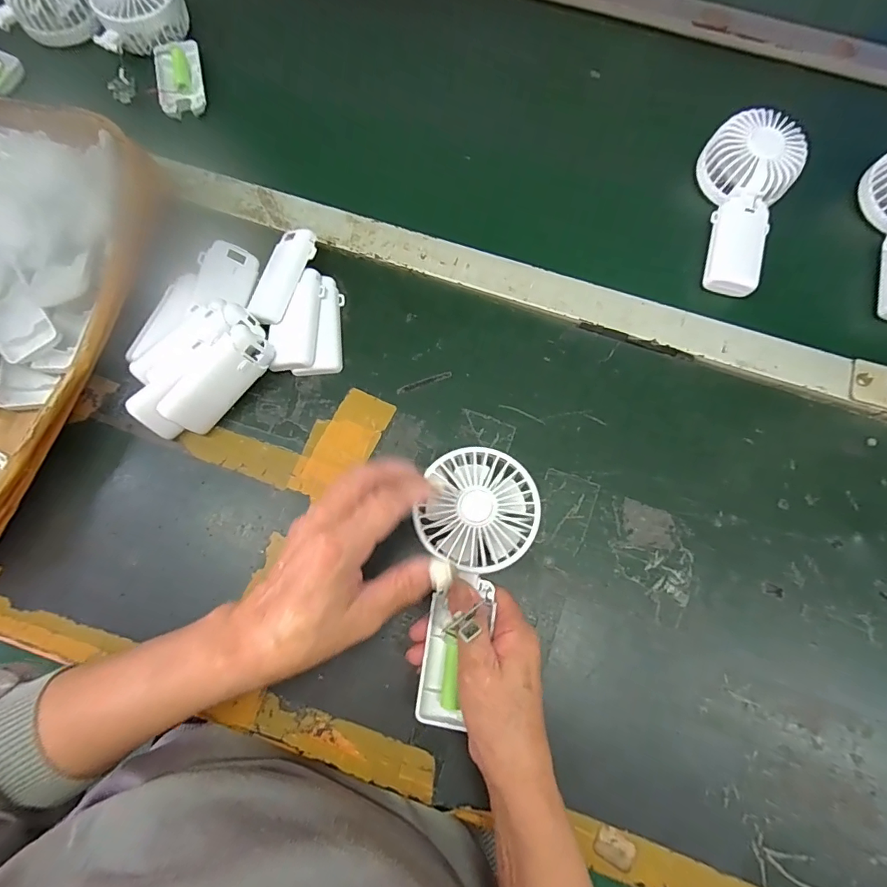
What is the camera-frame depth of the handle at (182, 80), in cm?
48.3
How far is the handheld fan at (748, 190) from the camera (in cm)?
44.3
